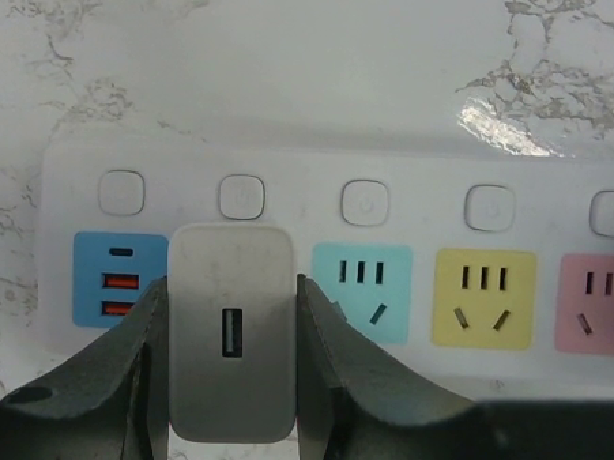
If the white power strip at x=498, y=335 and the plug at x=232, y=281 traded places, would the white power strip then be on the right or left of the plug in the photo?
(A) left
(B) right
A
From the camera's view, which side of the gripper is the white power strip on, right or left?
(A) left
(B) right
B
